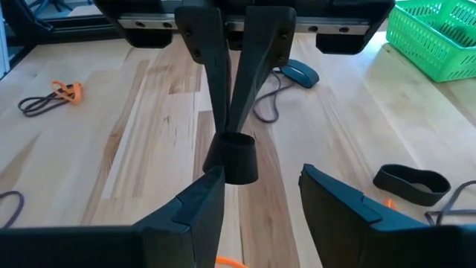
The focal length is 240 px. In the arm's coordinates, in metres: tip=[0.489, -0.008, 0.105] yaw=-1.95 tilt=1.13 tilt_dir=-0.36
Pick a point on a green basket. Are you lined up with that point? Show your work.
Green basket: pixel (443, 58)
Where the gripper would land if lowered vertically: (263, 257)
Gap right in the picture ≈ 0.234 m
Gap up in the picture ≈ 0.213 m
Picture right, in the arm's axes = (cos(yaw), sin(yaw)) = (cos(-1.95), sin(-1.95)) = (-0.370, -0.929)
Picture up, in the arm's axes = (-sin(yaw), cos(yaw)) = (0.929, -0.370)
Move = gap right × picture right + gap up × picture up = 0.234 × (-0.370, -0.929) + 0.213 × (0.929, -0.370) = (0.111, -0.296) m
Target = tip + move = (0.489, -0.008) + (0.111, -0.296) = (0.600, -0.304) m
Distance to move = √(0.111² + (-0.296)²) = 0.316 m
Lined up (within 0.02 m)? 0.316 ≥ 0.02, so no
